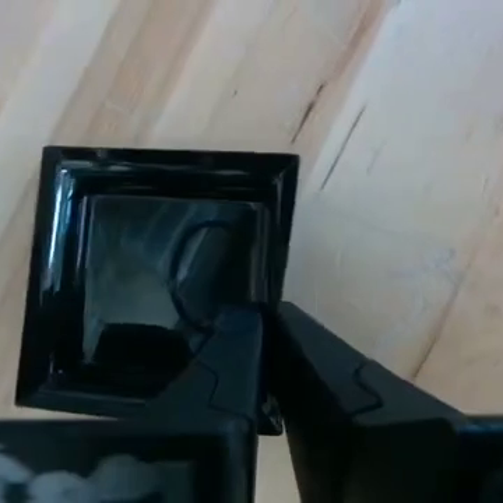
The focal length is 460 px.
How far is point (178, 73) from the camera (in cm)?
12.5
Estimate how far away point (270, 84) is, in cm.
12.2
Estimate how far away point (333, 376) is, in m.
0.069
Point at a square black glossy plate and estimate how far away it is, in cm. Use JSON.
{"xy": [161, 235], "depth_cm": 11.2}
